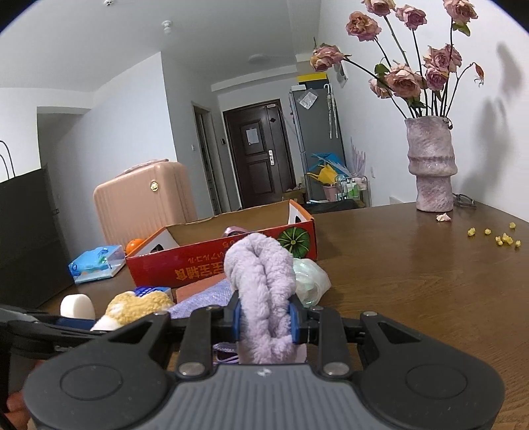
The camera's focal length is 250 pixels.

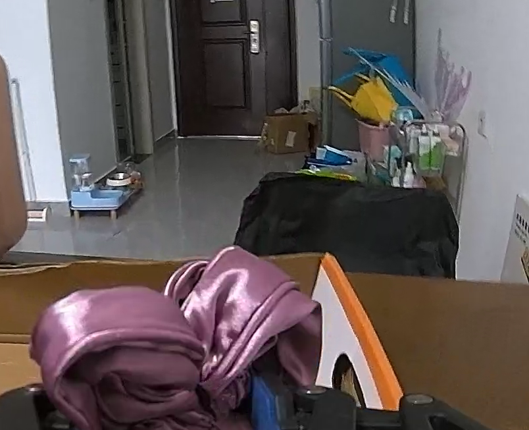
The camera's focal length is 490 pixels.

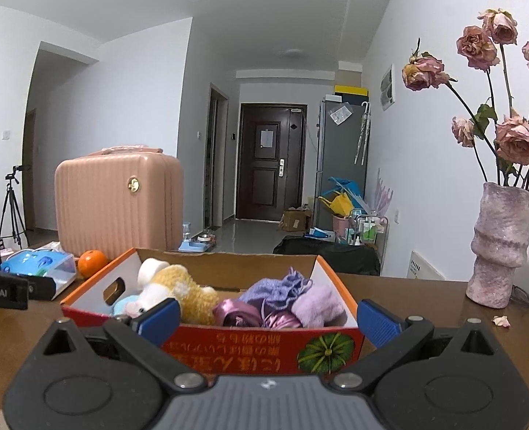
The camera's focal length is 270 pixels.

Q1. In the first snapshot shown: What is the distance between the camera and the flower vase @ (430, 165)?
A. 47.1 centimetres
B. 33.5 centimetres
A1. A

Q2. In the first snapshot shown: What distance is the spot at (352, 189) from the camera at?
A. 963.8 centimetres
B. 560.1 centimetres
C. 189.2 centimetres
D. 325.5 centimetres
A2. C

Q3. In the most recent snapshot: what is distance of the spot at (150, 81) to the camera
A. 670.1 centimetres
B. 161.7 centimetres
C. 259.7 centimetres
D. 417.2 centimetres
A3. C

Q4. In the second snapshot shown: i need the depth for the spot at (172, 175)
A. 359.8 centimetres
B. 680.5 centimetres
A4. A

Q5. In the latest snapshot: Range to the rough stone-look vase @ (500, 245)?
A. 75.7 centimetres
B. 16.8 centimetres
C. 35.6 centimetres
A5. C

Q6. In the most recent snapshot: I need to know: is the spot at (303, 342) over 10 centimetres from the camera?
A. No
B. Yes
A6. B

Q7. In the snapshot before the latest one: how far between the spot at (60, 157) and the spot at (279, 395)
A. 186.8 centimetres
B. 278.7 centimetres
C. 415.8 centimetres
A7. B

